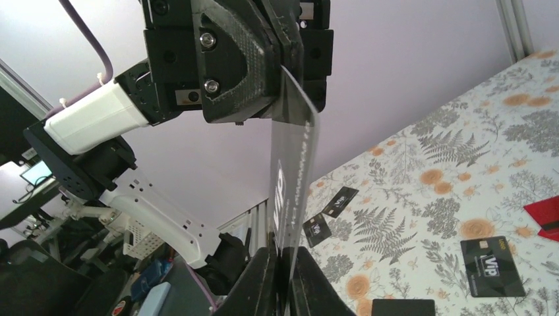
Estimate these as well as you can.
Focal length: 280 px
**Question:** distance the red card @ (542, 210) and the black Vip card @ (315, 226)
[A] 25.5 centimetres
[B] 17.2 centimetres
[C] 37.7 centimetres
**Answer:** C

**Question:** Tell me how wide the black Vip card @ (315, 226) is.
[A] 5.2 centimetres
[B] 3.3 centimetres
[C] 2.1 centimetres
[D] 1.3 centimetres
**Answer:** A

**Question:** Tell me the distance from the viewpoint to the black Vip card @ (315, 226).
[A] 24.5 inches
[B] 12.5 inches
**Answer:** A

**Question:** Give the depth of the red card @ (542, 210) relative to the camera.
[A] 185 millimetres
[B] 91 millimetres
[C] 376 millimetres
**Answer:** C

